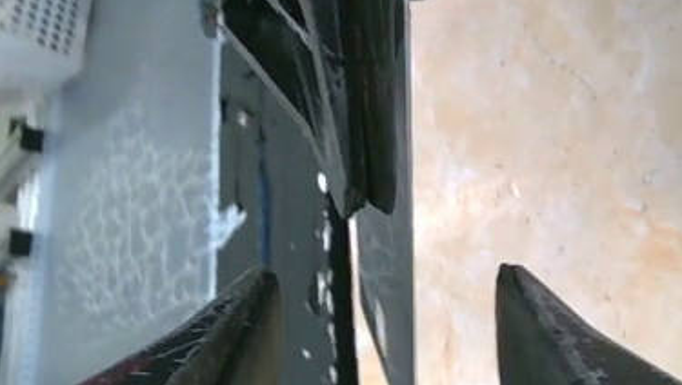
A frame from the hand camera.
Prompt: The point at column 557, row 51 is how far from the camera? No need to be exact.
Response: About 32 cm.

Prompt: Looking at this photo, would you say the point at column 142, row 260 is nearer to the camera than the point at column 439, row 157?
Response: No

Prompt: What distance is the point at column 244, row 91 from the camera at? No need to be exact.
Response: About 53 cm from the camera.

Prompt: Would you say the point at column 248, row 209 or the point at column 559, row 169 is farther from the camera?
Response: That would be the point at column 248, row 209.

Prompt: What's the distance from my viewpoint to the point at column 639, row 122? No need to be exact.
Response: Its depth is about 29 cm.

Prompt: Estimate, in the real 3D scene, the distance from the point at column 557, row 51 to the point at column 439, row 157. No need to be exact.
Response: Roughly 8 cm.

